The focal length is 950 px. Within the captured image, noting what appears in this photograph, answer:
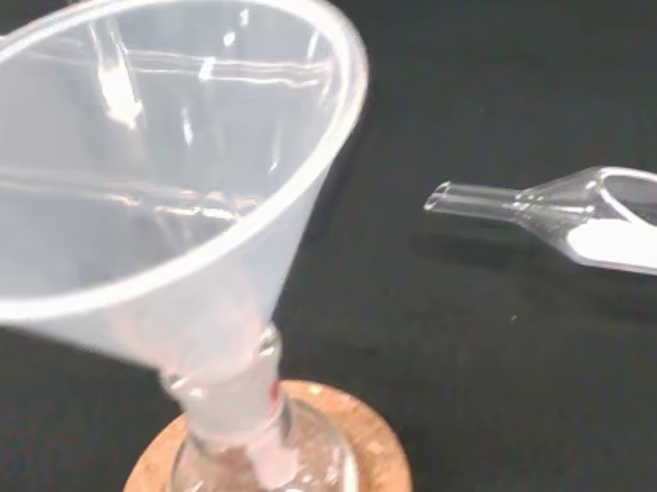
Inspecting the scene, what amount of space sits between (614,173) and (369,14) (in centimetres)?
18.2

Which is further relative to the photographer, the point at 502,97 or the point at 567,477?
the point at 502,97

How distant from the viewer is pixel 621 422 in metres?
0.294

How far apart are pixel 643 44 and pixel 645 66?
0.70 inches

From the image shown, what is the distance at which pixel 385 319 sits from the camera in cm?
33.9

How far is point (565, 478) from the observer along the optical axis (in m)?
0.283

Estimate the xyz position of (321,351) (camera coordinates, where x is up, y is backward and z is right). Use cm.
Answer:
(-3.7, -33.2, -0.2)

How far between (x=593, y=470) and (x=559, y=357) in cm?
4.5

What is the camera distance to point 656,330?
318mm

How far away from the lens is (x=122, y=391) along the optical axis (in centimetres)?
33.0

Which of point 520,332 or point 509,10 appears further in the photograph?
point 509,10

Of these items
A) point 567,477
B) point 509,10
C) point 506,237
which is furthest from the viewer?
point 509,10

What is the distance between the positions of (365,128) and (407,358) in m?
0.133

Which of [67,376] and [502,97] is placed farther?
[502,97]

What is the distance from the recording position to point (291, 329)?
13.47 inches

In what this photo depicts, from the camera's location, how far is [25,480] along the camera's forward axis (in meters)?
0.308

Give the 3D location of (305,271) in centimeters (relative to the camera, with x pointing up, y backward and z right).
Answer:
(-1.0, -36.2, -0.9)

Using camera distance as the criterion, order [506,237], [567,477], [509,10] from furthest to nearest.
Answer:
[509,10], [506,237], [567,477]

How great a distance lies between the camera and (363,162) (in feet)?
1.327

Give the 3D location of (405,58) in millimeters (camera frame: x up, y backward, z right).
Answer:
(90, -457, 37)

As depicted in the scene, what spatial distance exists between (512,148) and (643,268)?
86 mm

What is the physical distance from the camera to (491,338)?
32.6cm

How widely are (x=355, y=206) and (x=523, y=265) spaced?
0.075m
